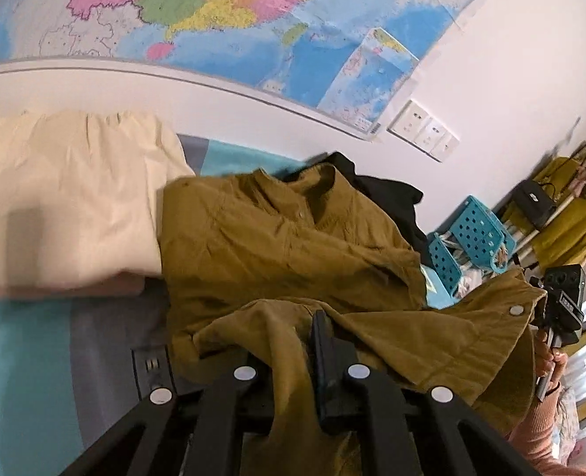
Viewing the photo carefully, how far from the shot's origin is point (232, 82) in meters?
0.355

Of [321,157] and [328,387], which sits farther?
[321,157]

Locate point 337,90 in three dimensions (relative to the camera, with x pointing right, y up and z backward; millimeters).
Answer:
(76, 259, -421)

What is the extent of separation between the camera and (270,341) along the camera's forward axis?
0.294ft

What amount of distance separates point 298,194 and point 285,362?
0.354 metres

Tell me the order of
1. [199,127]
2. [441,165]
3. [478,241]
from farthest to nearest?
[478,241] → [441,165] → [199,127]

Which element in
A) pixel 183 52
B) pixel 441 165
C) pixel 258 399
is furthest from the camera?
pixel 441 165

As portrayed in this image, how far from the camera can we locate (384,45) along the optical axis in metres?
0.357

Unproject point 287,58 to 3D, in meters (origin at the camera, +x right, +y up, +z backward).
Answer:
(-0.009, 0.273, -0.348)

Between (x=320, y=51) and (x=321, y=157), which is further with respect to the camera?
(x=321, y=157)

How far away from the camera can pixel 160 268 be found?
0.249m

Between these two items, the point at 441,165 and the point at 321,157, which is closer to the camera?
the point at 321,157

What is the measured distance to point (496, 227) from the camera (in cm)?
84.4

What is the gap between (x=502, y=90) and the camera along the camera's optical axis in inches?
20.73

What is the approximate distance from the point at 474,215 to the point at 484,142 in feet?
1.097

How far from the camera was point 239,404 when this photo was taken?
2.53 inches

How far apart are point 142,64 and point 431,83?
550 millimetres

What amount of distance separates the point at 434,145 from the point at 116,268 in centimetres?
74.6

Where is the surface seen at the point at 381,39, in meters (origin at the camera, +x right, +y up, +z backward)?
(0.144, 0.334, -0.345)

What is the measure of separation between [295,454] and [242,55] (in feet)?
1.402

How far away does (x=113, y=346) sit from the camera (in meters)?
0.208

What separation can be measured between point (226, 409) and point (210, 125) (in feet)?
1.410

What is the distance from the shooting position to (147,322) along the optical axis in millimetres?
244
